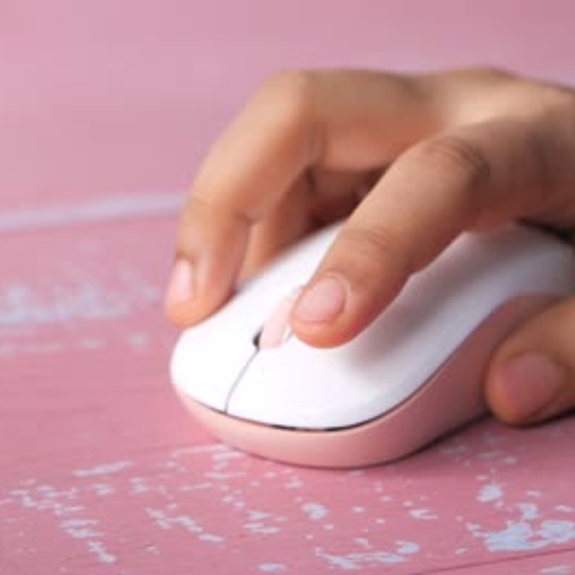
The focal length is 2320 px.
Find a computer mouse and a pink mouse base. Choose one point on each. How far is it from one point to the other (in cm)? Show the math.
Computer mouse: at (375, 364), depth: about 48.3 cm
Pink mouse base: at (395, 423), depth: about 48.5 cm
Gap in the image plane: about 1.3 cm
Depth gap = 48.5 - 48.3 = 0.2 cm
Straight-line distance = sqrt(gap in the image plane^2 + depth gap^2) = sqrt(1.3^2 + 0.2^2) = 1.3 cm
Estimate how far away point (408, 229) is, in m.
0.477
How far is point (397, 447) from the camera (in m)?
0.492
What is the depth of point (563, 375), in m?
0.504
